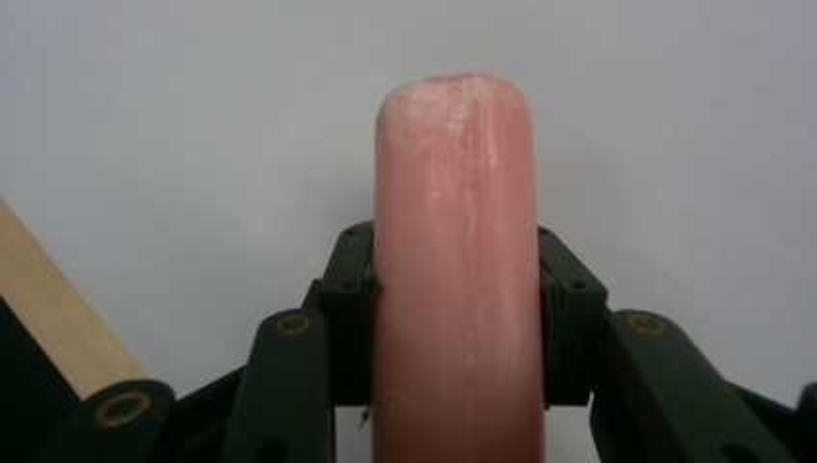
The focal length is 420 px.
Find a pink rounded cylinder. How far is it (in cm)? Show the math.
Position in the image: (457, 325)
Edges: (374, 269), (536, 269)
Size in pixels = 536 − 374 = 162 px
Actual size ≈ 3.0 cm
Distance from the camera = focal length × actual size ÷ size in pixels = 420 × 3.0 ÷ 162 = 7.8 cm
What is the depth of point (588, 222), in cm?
14.2
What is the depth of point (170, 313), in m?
0.145
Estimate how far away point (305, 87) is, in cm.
16.1
